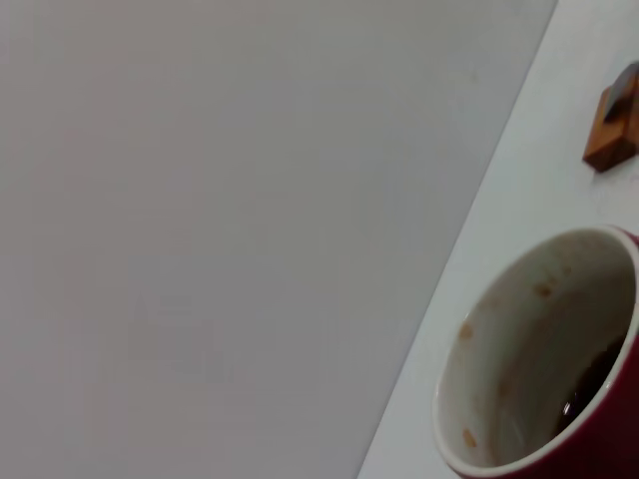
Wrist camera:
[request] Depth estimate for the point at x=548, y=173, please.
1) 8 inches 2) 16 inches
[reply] 2
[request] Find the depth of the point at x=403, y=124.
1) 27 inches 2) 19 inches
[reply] 2
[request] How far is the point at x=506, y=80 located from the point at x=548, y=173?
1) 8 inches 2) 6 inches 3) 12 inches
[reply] 2
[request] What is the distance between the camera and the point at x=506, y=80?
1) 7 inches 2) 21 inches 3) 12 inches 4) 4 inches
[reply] 2
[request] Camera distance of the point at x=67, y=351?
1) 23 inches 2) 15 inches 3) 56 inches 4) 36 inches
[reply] 2
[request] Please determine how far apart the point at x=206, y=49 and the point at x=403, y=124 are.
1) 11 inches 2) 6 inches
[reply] 2
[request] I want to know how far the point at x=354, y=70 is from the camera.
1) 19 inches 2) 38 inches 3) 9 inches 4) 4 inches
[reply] 1
